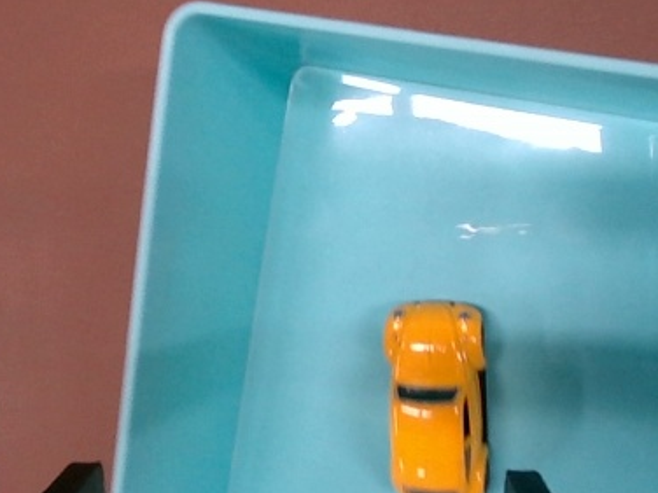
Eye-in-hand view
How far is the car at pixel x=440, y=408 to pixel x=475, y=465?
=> About 3.8 cm
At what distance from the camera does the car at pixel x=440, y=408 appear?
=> About 30.2 cm
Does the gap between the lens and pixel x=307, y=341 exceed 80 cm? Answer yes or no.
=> No
